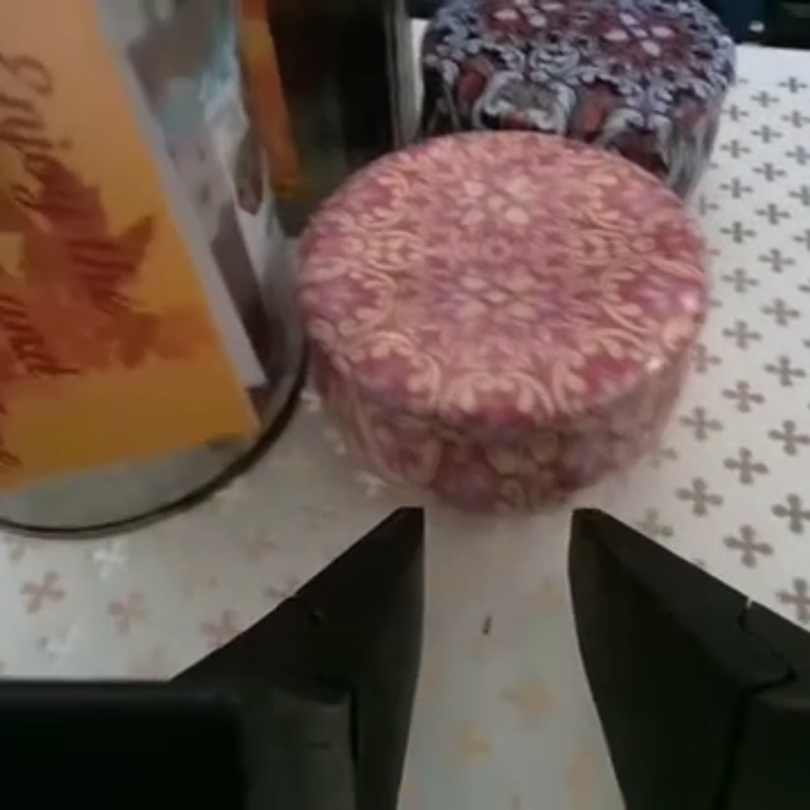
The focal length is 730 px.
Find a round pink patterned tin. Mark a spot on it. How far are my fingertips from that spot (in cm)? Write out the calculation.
Where the fingertips would meet: pixel (495, 539), depth ≈ 11.0 cm
Round pink patterned tin: pixel (502, 273), depth ≈ 10.9 cm
Forward = object depth − fingertip depth = 10.9 − 11.0 = -0.1 cm
Right of the fingertips ≈ 0.1 cm
Down from the fingertips ≈ -4.0 cm
Straight-line distance = √(forward² + right² + down²) = √((-0.1)² + 0.1² + (-4.0)²) = 4.0 cm
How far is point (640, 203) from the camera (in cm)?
11.7
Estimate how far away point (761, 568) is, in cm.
12.0
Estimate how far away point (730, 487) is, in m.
0.13
